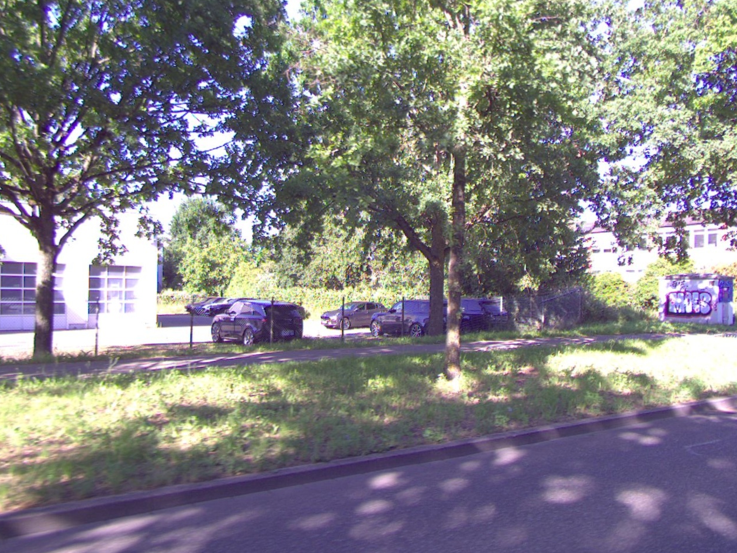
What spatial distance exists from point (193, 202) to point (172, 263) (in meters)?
12.9

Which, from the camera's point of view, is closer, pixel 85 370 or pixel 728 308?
pixel 85 370

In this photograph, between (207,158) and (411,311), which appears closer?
(207,158)

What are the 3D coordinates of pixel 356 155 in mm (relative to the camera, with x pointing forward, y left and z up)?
(8348, 188, 1682)

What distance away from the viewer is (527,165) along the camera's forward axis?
9286 millimetres

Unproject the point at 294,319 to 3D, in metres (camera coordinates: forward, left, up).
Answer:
(20.30, 2.67, -1.47)

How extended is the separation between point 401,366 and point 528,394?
2.61 metres

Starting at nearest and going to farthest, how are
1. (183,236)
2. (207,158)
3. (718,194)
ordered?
(207,158)
(718,194)
(183,236)

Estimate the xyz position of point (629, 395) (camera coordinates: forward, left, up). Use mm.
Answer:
(8285, -3631, -1606)

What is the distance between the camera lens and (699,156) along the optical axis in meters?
14.2

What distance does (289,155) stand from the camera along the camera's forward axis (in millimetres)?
15895

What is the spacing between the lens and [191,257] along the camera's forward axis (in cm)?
6056

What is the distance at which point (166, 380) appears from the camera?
809cm

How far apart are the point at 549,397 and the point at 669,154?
12205mm

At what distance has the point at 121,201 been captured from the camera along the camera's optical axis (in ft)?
46.2

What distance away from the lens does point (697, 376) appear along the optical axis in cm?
951

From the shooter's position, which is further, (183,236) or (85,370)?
(183,236)

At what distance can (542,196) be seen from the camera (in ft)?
33.0

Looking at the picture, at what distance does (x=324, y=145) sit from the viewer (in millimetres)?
9250

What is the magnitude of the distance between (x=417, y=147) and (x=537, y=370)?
4.43m

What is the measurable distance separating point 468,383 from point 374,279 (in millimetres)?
39637

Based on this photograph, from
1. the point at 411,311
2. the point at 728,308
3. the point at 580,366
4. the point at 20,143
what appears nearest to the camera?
the point at 580,366

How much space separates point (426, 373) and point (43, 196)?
9.37m
